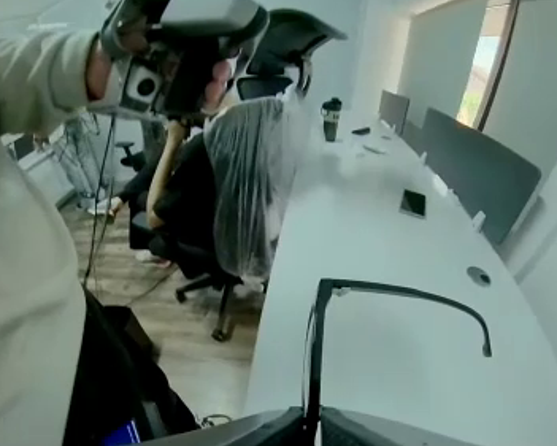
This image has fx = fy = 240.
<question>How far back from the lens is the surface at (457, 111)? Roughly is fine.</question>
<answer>1.12 m</answer>
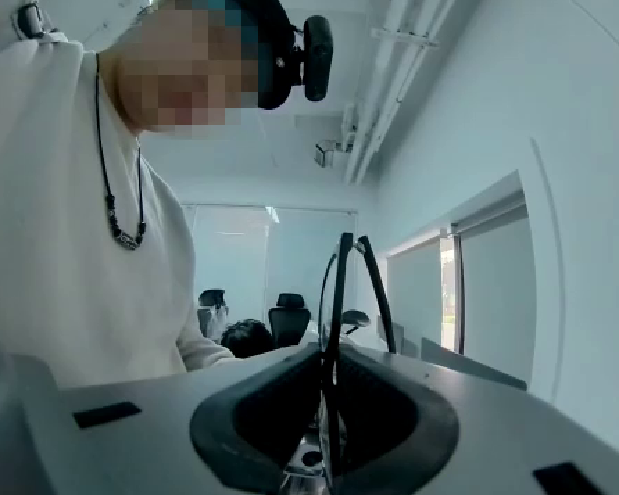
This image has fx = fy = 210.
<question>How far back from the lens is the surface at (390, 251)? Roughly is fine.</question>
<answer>2.33 m</answer>
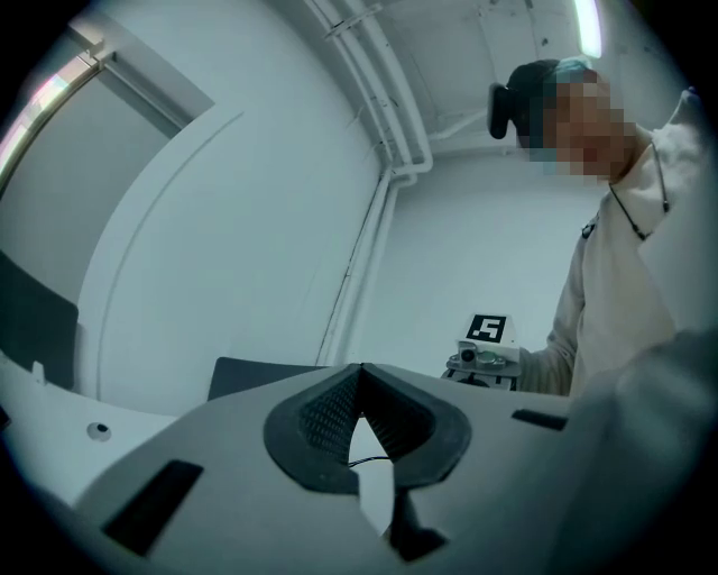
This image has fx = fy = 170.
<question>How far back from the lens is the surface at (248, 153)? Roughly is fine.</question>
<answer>0.53 m</answer>
